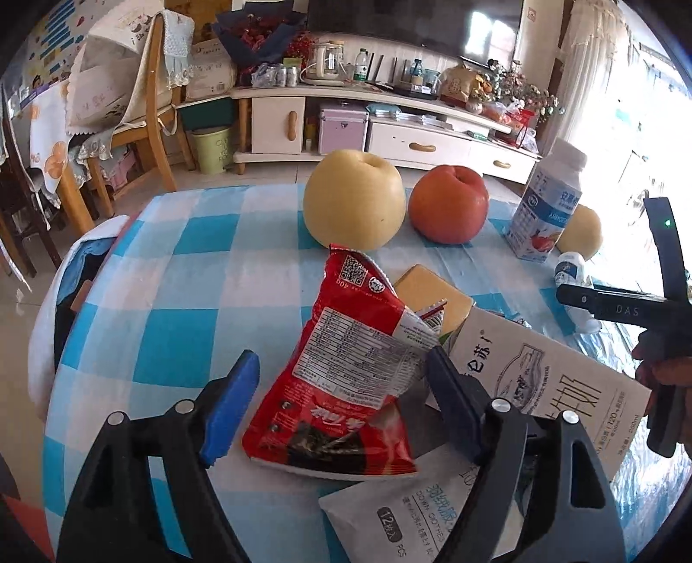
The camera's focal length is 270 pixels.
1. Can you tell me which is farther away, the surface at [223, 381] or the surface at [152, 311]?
surface at [152, 311]
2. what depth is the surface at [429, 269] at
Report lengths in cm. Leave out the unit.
20.9
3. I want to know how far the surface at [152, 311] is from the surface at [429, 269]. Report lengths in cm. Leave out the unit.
21.6
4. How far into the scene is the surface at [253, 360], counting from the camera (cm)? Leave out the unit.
10.5
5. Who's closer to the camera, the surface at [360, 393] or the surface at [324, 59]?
surface at [360, 393]
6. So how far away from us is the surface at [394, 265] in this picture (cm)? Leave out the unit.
20.7
